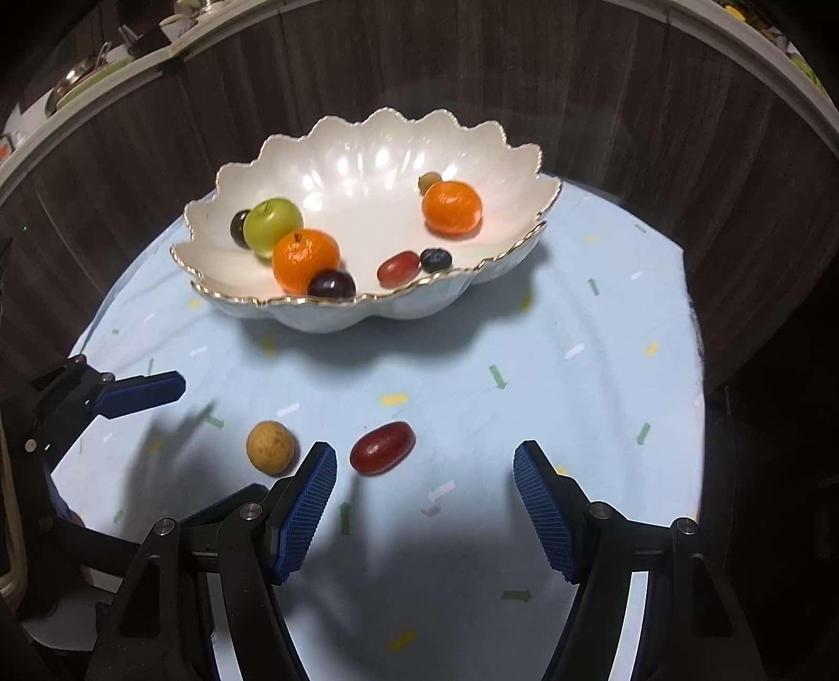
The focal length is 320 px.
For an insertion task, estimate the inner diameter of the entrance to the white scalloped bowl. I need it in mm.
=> 272
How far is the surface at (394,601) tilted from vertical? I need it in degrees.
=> 90
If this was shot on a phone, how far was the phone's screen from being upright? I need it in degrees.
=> 54
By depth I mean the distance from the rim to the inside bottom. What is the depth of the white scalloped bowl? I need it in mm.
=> 62
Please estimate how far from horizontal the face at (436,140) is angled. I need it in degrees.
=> 46
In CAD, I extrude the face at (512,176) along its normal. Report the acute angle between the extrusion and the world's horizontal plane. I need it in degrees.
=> 38
